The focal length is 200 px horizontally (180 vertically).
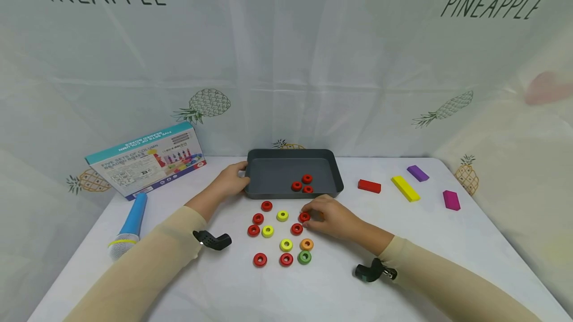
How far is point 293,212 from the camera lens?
20.52 inches

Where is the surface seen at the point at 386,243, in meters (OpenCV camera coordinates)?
(0.191, 0.174, 0.389)

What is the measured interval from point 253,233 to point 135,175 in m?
0.326

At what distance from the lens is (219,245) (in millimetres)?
396

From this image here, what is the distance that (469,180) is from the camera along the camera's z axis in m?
0.609

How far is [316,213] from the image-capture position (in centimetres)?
50.7

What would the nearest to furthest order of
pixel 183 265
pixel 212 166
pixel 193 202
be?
pixel 183 265, pixel 193 202, pixel 212 166

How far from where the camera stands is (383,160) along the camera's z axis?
0.692 metres

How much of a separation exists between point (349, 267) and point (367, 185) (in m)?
0.259

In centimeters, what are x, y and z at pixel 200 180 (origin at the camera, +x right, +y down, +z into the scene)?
(-26.4, 6.7, 63.2)

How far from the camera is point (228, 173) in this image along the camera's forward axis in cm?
48.8

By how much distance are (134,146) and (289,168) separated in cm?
40.3

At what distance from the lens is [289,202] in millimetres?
552

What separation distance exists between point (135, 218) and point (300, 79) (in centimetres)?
51.2

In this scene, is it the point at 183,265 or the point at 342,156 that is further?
the point at 342,156

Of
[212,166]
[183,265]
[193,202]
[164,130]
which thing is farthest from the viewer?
[212,166]

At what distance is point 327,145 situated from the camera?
0.633 metres

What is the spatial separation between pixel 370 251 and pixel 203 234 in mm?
330

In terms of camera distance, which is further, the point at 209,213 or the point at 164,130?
the point at 164,130

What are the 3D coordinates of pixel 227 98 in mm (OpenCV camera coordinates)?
(-137, -161, 474)

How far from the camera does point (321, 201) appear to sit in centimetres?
48.0

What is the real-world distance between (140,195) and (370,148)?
0.674 m

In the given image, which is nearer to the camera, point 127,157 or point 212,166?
point 127,157
